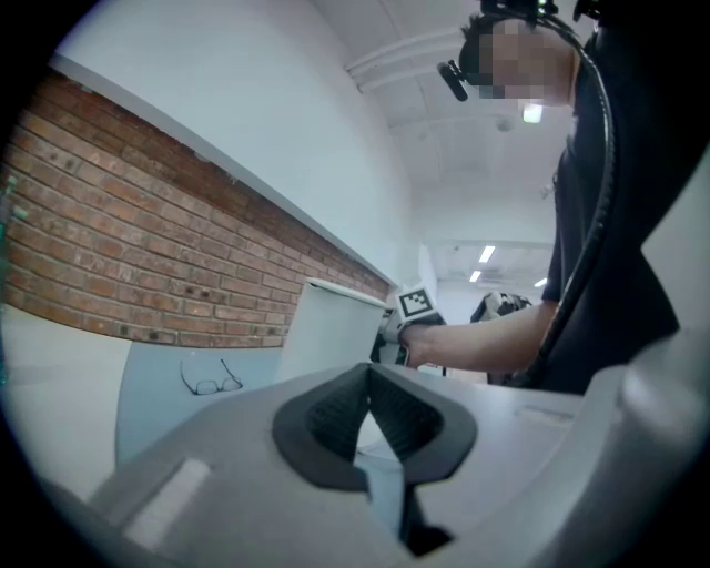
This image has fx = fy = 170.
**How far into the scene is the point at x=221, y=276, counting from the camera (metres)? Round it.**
Roughly 0.55 m from the viewpoint.

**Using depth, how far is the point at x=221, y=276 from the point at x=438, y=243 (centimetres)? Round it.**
The distance is about 239 cm.

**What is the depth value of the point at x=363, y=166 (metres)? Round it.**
About 1.17 m.

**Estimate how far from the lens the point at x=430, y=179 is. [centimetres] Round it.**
227 cm.

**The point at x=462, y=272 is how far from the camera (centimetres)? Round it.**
531 cm, roughly.

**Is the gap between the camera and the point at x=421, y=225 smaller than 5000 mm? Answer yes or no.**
yes

